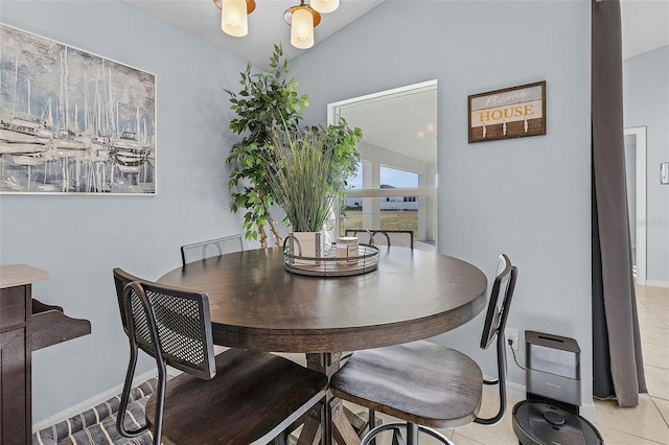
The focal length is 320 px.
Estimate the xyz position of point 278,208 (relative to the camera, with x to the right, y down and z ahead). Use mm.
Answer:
(-555, -140, 3182)

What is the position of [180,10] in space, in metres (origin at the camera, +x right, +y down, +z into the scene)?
(-1.02, -1.40, 2.12)

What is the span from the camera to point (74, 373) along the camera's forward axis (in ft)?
5.98

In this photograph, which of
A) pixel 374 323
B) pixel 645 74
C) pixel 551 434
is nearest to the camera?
pixel 374 323

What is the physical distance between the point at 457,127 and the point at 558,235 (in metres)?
0.93

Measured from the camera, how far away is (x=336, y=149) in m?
2.05

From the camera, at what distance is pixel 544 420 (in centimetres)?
161

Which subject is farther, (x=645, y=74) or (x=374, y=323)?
(x=645, y=74)

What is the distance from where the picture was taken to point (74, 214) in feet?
5.90

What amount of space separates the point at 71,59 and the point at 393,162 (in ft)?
7.23

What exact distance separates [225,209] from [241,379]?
6.30ft

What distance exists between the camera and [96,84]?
1.85 meters

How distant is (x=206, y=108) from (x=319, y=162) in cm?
170

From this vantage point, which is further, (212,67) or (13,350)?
(212,67)

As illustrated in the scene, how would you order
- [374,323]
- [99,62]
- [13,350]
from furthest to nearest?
[99,62] > [13,350] > [374,323]

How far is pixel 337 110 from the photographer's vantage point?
2895 millimetres

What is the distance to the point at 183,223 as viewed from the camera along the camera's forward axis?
2.37 metres

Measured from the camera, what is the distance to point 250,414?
842 mm

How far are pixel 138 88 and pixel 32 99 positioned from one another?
0.56 m

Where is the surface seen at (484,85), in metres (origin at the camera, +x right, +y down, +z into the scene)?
(0.98, -0.90, 2.11)

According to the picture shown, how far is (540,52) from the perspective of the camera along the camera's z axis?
1.91 meters

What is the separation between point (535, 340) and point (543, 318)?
191mm

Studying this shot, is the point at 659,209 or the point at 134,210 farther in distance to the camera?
the point at 659,209
